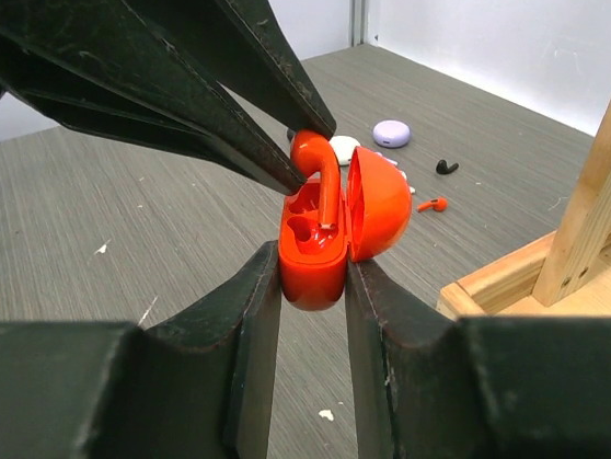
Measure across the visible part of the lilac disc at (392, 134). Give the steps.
Physical size: about 4.7 cm
Opposite edges: (373, 134), (410, 134)
Apparent size = 410 - 373 = 37 px
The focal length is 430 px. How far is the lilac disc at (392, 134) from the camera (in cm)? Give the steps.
Depth = focal length * physical size / apparent size = 430 * 4.7 / 37 = 54.6 cm
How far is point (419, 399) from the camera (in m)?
0.050
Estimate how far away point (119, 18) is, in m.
0.080
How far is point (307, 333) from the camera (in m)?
0.346
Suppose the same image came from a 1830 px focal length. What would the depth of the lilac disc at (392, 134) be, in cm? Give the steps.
Depth = focal length * physical size / apparent size = 1830 * 4.7 / 37 = 232.5 cm
